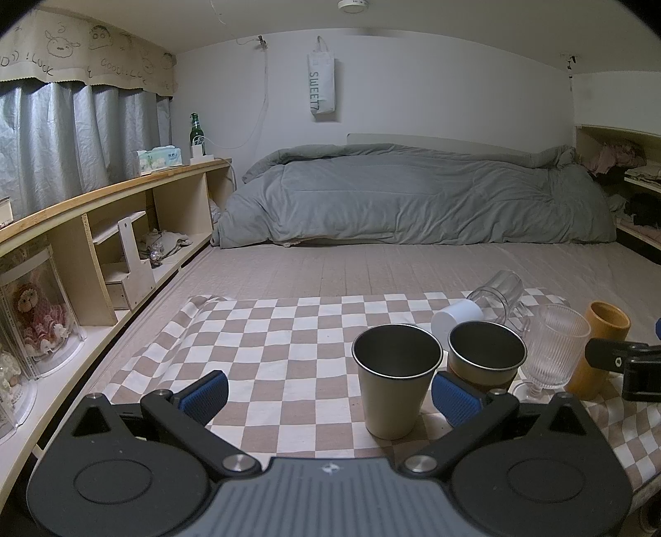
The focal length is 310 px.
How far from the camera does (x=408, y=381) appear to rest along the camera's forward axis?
245 mm

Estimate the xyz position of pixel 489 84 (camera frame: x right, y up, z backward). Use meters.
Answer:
(0.837, 1.133, -1.149)

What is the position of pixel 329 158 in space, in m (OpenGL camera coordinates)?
(0.001, 0.624, -1.255)

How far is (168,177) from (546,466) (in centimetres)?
99.0

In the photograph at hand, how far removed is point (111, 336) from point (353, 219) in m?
0.86

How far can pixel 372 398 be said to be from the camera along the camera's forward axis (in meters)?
0.28

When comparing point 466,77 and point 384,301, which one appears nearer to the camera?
point 384,301

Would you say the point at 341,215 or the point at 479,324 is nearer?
the point at 479,324

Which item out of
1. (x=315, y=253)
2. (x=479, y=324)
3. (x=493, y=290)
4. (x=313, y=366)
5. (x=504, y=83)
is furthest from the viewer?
(x=504, y=83)

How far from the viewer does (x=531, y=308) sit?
1.686 feet

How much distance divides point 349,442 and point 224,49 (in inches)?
65.63

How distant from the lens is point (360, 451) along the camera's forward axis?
0.29m

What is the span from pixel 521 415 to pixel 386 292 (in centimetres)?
71.1

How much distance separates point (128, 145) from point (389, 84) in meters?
1.20

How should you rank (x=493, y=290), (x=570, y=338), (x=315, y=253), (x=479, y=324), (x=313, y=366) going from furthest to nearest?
(x=315, y=253) → (x=493, y=290) → (x=313, y=366) → (x=479, y=324) → (x=570, y=338)

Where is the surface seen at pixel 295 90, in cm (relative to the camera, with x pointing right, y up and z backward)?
(-15.7, 98.9, -119.8)

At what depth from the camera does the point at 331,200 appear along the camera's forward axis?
1.08 m

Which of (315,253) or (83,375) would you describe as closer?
(83,375)

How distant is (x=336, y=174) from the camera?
1154 millimetres

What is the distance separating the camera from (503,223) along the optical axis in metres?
1.10

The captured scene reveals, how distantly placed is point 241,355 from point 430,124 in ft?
4.65

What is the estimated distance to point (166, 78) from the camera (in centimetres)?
104.4

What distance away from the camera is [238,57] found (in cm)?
109.7
